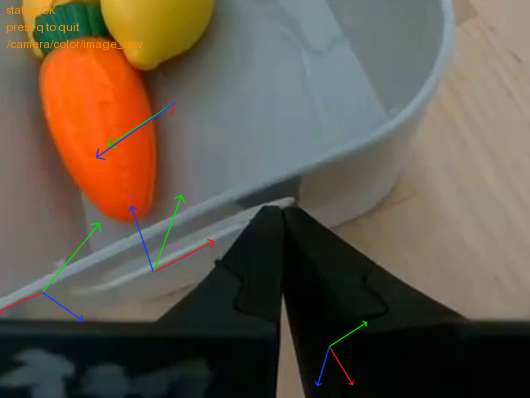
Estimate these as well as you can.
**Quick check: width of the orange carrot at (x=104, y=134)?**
0.035 m.

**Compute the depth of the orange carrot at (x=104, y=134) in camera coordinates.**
0.150 m.

